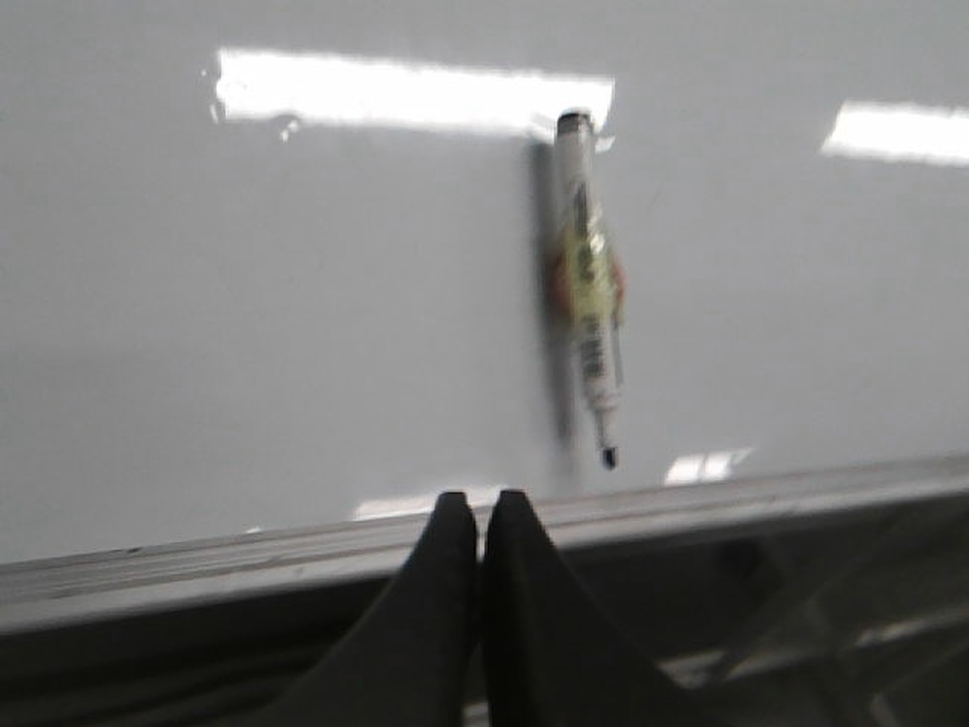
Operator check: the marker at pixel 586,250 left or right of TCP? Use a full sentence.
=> The side of the gripper that the marker at pixel 586,250 is on is the right.
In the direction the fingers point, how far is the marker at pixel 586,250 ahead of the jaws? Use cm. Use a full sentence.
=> Moving straight along its axis, the tool tip reaches the level of the marker at pixel 586,250 after 17.2 centimeters.
